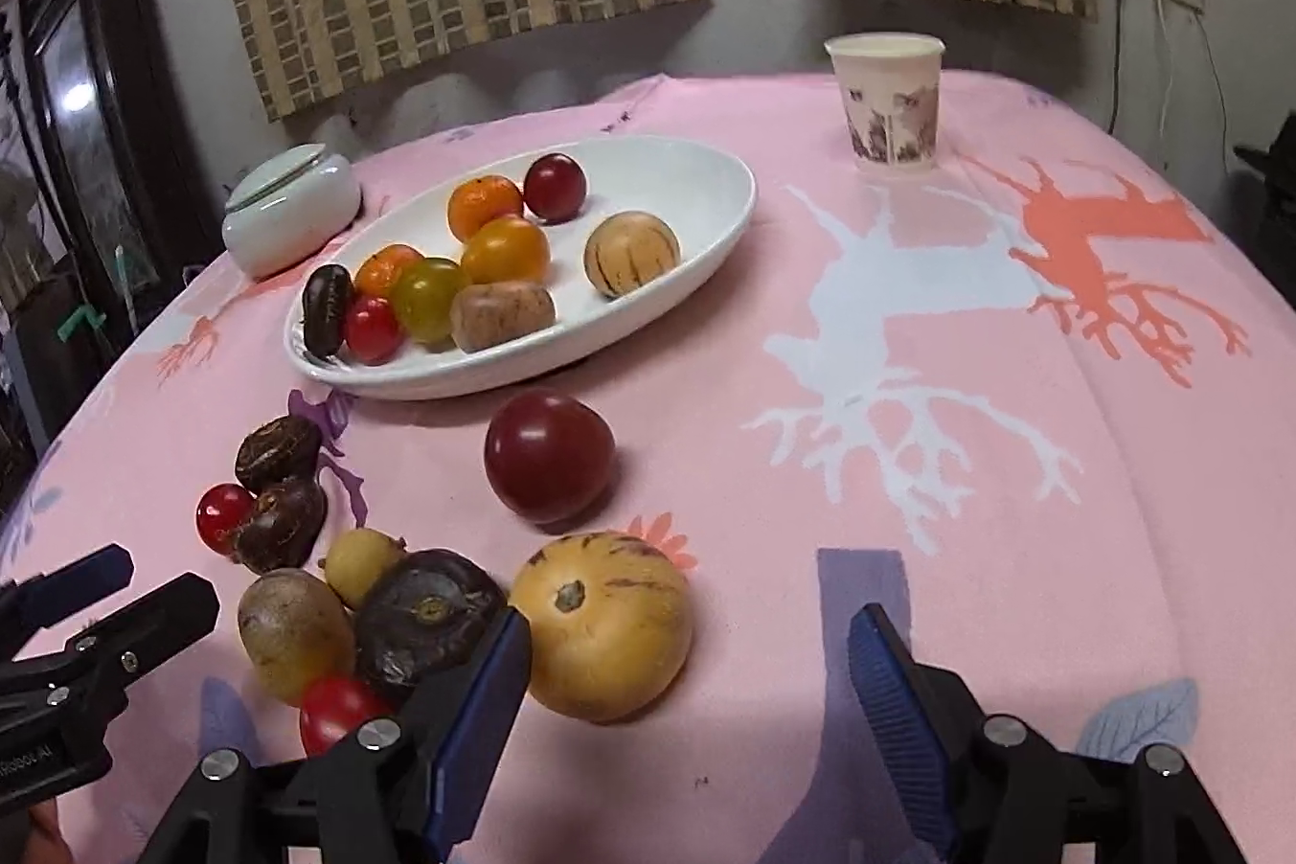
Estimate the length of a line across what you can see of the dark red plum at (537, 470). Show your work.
Actual size: about 3.9 cm
Endpoints: (504, 504), (596, 412)
Size in the image = sqrt((596 - 504)^2 + (504 - 412)^2) = 130 px
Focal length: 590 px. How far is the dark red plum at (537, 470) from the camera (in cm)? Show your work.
Distance from the camera = focal length * actual size / size in the image = 590 * 3.9 / 130 = 17.7 cm
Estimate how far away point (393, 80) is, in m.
0.867
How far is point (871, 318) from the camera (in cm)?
22.2
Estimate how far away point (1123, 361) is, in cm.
17.8
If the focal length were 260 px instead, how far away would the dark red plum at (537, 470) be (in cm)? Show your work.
Distance from the camera = focal length * actual size / size in the image = 260 * 3.9 / 130 = 7.8 cm
